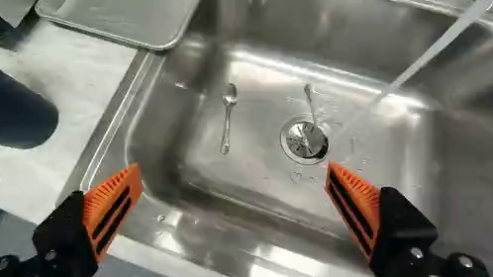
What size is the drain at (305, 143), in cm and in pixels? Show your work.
Actual size ≈ 10.8 cm
Edges: (283, 126), (323, 157)
Apparent size = √((323 - 283)² + (157 - 126)²) = 51 px
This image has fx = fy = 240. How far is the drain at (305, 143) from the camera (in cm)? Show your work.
Depth = focal length · actual size / apparent size = 240 · 10.8 / 51 = 50.8 cm
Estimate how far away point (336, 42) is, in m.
0.485
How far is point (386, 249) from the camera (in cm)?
11.2
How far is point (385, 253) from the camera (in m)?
0.113
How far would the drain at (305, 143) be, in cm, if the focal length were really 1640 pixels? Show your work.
Depth = focal length · actual size / apparent size = 1640 · 10.8 / 51 = 347.3 cm
